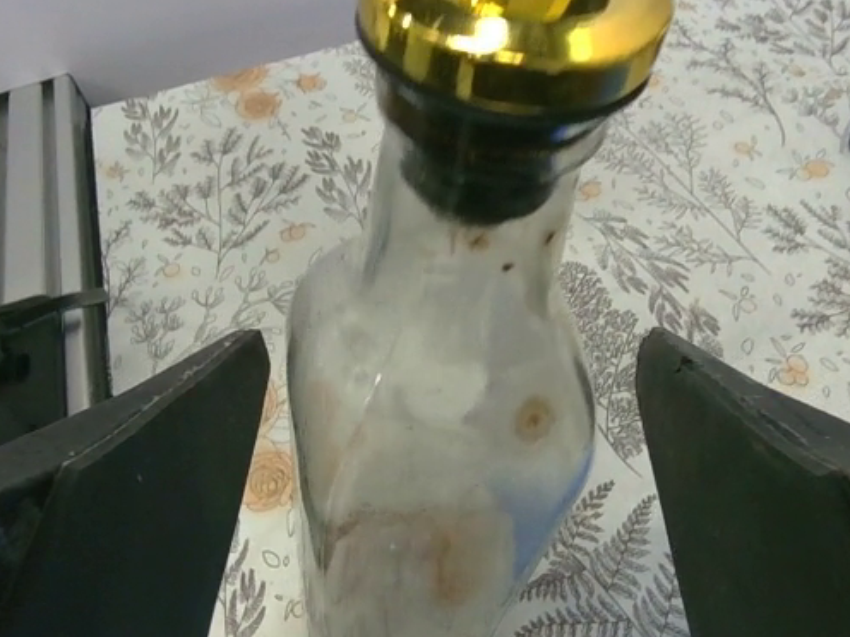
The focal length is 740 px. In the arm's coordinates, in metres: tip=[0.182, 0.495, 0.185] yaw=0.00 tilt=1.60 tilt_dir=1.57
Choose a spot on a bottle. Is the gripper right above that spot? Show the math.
Bottle: at (448, 350)
Spot straight below the gripper: (447, 346)
Gap right in the image ≈ 0.002 m
Gap up in the image ≈ -0.022 m
Image right, in the arm's axes = (cos(yaw), sin(yaw)) = (cos(0.00), sin(0.00)) = (1.000, 0.000)
Image up, in the arm's axes = (-sin(yaw), cos(yaw)) = (0.000, 1.000)
Move = gap right × image right + gap up × image up = 0.002 × (1.000, 0.000) + (-0.022) × (0.000, 1.000) = (0.002, -0.022) m
Goal = tip + move = (0.182, 0.495) + (0.002, -0.022) = (0.184, 0.473) m
Length of the move = √(0.002² + (-0.022)²) = 0.022 m
Lined up (within 0.02 m)? 0.022 ≥ 0.02, so no
